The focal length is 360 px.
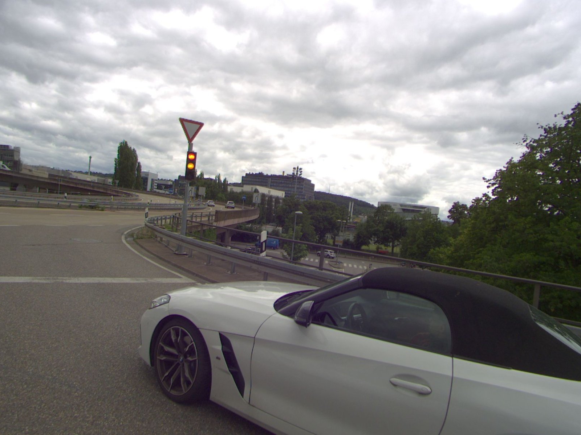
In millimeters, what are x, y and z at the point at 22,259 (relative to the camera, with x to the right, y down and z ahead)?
(-5983, 906, 7890)

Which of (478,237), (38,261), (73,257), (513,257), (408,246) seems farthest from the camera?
(408,246)

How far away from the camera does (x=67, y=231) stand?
15.5 metres

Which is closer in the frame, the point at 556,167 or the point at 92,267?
the point at 92,267

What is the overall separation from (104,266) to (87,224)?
14.1m

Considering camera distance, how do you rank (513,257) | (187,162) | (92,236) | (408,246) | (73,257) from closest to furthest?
(73,257), (187,162), (92,236), (513,257), (408,246)

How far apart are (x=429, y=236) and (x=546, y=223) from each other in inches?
1506

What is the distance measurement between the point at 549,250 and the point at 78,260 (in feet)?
54.8

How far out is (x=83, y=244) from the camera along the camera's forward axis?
38.5ft

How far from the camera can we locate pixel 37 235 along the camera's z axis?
1264 centimetres

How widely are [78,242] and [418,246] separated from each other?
48.0 m

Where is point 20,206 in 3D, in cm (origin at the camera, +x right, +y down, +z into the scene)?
(-1992, -81, 2611)

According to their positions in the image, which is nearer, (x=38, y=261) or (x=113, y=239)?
(x=38, y=261)

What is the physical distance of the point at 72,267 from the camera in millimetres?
7781

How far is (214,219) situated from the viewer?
3974 cm

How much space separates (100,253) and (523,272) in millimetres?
16147

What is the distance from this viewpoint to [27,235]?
12174 millimetres

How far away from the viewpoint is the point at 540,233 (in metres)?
13.9

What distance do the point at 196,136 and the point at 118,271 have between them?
17.8 ft

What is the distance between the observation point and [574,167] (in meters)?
15.0

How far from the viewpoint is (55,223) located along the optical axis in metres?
18.5

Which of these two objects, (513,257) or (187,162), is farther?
(513,257)

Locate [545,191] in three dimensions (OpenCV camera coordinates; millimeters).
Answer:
(9772, -938, 13891)
